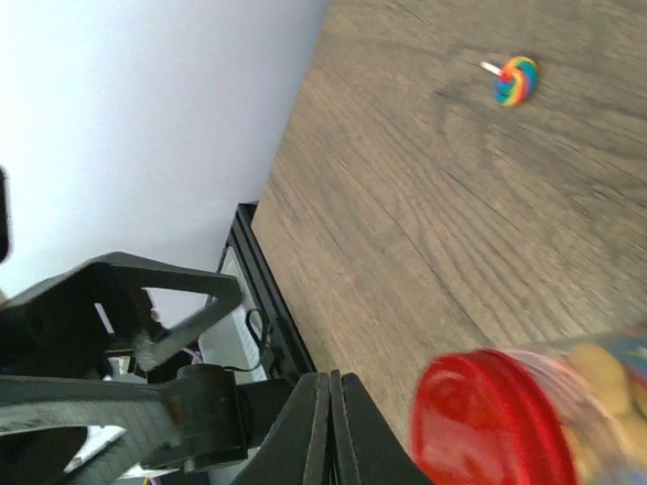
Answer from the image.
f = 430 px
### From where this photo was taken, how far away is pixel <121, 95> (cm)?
48.0

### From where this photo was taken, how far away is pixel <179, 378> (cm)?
38.6

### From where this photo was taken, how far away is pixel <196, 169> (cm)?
57.9

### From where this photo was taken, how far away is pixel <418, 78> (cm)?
32.6

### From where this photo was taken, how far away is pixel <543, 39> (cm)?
24.1

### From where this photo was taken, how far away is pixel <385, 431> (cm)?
6.6

